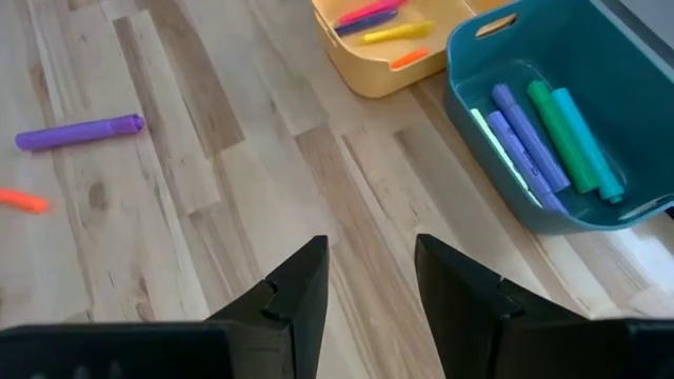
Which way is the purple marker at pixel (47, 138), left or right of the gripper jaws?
left
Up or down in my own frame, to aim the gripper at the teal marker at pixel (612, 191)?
down
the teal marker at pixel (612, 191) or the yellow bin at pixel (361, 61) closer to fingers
the yellow bin
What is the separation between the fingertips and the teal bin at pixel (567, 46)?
34.5 cm
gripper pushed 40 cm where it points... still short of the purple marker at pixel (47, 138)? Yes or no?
no
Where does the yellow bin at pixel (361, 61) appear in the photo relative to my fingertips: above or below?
above
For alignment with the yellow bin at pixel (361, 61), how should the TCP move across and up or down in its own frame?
0.6 cm to the right and 5.5 cm up
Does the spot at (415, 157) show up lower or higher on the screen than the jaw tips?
higher
